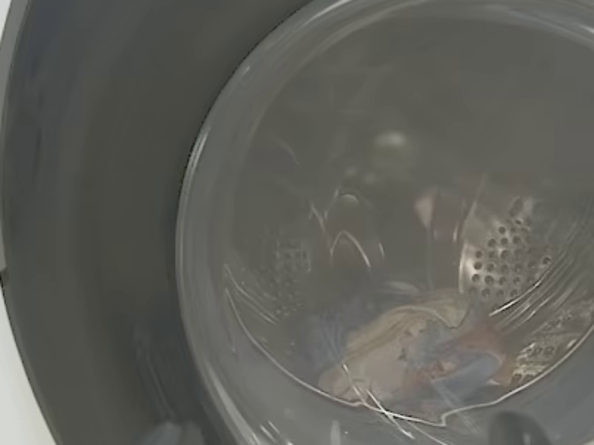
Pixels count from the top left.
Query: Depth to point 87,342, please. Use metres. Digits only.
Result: 0.390
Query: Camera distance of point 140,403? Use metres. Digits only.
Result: 0.400
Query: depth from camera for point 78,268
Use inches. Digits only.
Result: 14.9
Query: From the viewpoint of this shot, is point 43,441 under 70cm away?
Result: Yes
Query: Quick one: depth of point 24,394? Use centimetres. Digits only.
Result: 43.5
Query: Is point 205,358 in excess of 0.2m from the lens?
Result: Yes
